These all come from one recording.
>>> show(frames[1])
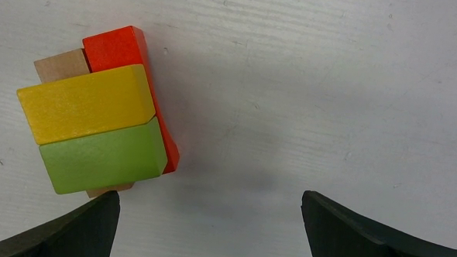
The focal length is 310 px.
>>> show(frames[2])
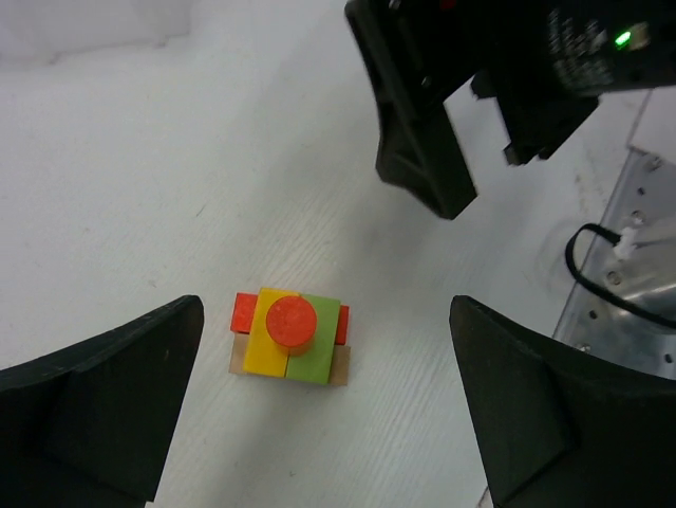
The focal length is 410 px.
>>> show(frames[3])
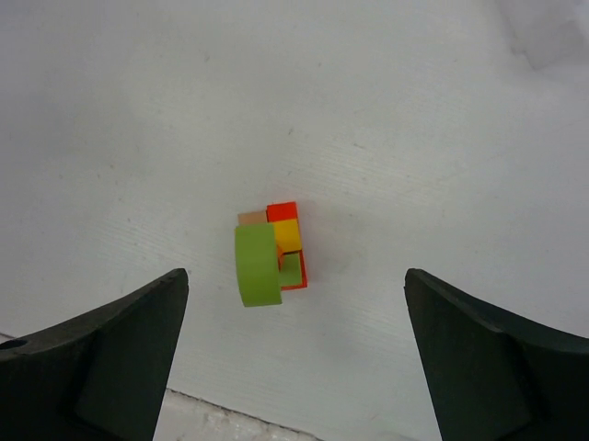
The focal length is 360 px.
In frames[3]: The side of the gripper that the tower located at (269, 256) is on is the left.
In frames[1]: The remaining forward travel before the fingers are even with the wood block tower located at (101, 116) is 0.012 metres.
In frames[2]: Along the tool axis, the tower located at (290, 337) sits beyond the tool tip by 0.029 metres.
